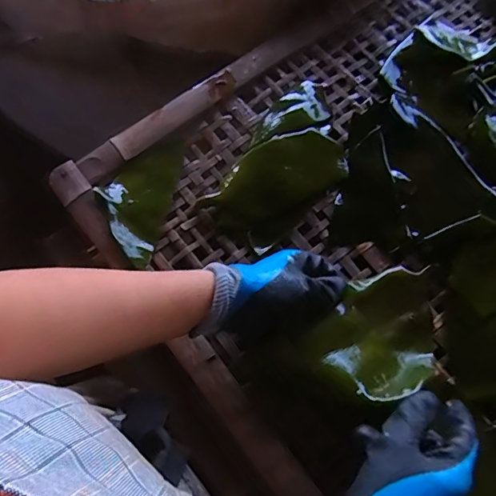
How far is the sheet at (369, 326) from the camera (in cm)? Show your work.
Opposite edges: (386, 269), (386, 403)
Physical span ≈ 13.6 cm
Span in the image = 403 - 269 = 134 px
Focal length ≈ 460 px
Depth = focal length * physical span / span in the image = 460 * 13.6 / 134 = 46.7 cm
